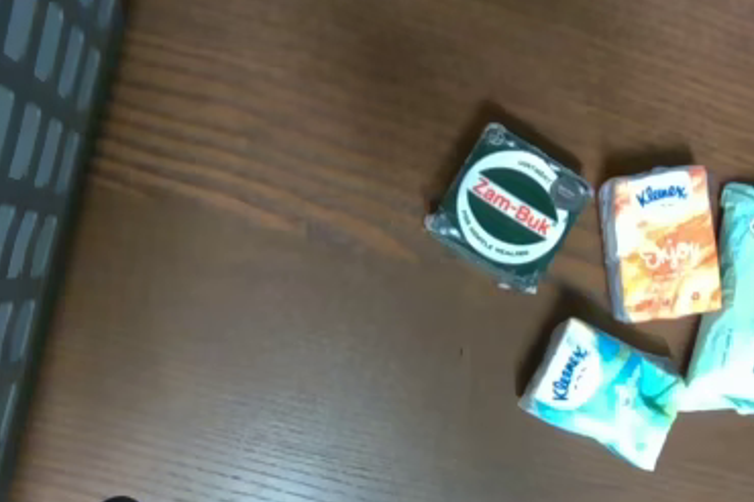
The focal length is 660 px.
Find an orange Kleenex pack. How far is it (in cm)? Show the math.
Position in the image: (657, 225)
Edge pixels: (650, 172), (668, 316)
Size in pixels = √((668 − 650)² + (316 − 172)²) = 145 px
Actual size ≈ 7.2 cm
Depth = focal length × actual size ÷ size in pixels = 660 × 7.2 ÷ 145 = 32.8 cm
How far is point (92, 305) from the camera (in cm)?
32.1
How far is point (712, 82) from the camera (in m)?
0.36
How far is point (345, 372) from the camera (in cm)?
33.8
